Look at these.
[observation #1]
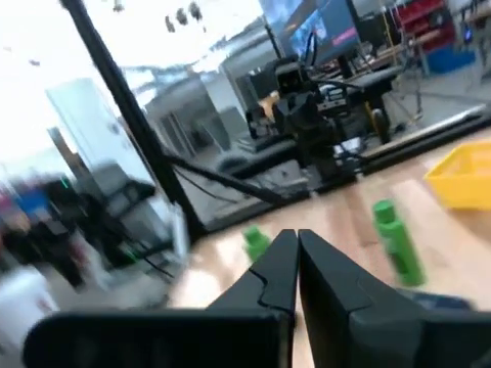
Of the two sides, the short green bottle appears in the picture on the right.
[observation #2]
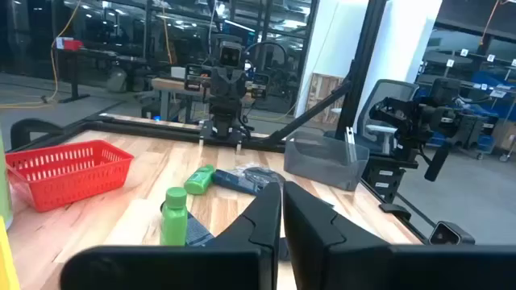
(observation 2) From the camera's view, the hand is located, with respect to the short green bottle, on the right.
